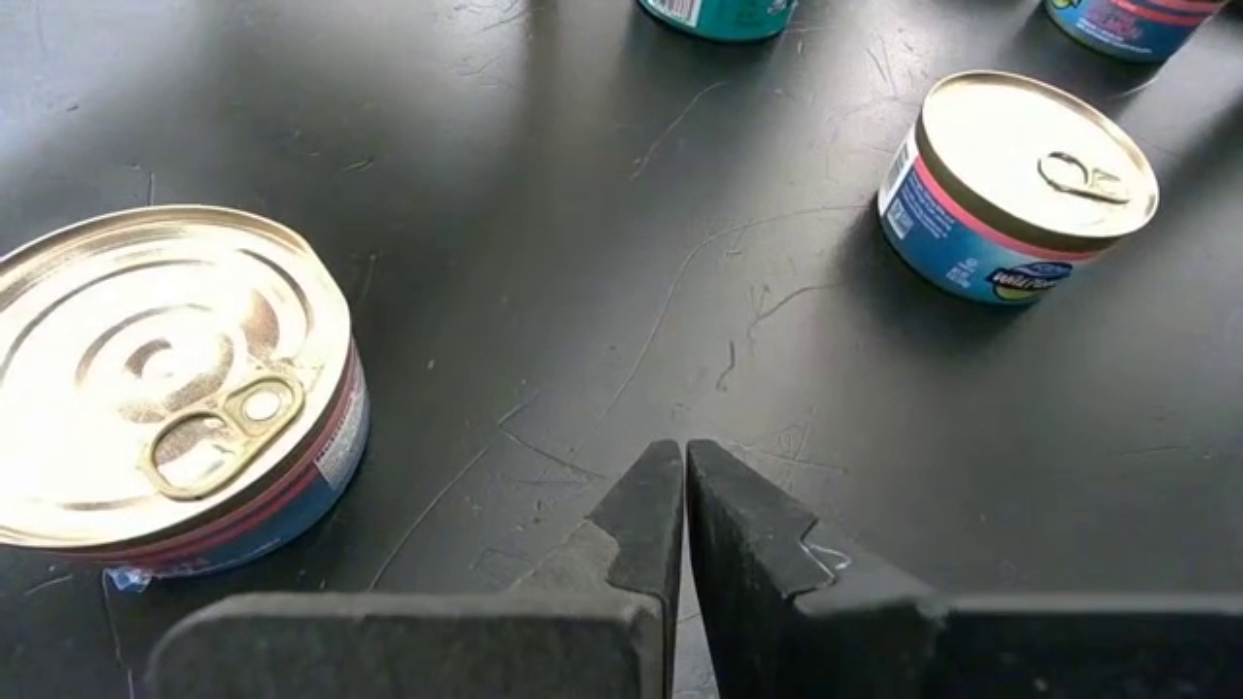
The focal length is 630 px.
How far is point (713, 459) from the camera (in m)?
0.10
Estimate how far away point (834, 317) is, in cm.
21.8
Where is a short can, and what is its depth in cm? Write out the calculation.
Location: (1020, 181)
Opposite edges: (907, 138), (1108, 246)
Apparent span = √((1108 - 907)² + (246 - 138)²) = 228 px
Physical span ≈ 7.3 cm
Distance = focal length × physical span / apparent span = 630 × 7.3 / 228 = 20.2 cm
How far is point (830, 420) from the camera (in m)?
0.20
